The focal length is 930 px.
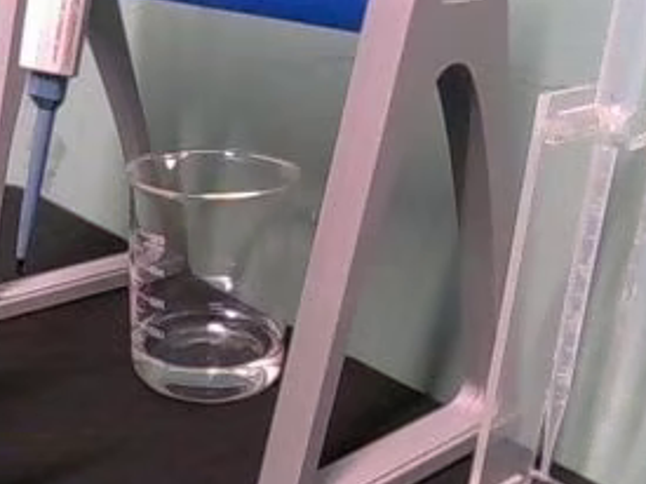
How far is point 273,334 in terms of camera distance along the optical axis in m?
0.50

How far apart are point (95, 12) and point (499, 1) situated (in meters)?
0.27

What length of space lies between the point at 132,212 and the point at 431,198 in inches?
5.95

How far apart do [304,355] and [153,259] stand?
13.5 centimetres

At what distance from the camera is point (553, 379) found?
390 mm

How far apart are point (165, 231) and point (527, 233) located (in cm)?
18.0

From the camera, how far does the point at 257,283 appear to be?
0.48m

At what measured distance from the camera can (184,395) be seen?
0.48 m

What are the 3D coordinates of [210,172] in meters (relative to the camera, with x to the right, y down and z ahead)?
(-0.064, -0.038, 0.522)

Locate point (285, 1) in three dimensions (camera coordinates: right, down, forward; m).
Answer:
(-0.016, -0.095, 0.385)

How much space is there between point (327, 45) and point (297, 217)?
0.10 m

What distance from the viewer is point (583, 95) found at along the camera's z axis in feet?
1.18

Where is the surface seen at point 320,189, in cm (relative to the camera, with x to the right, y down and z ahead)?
(-0.3, -3.0, 55.1)

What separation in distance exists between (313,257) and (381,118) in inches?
2.25

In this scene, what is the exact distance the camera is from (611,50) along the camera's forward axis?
341 mm

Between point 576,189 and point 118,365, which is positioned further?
point 118,365

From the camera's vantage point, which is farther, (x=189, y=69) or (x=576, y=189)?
(x=189, y=69)

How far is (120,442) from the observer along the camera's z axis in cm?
43.8

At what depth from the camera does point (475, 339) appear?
46.1cm

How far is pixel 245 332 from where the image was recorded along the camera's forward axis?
485mm
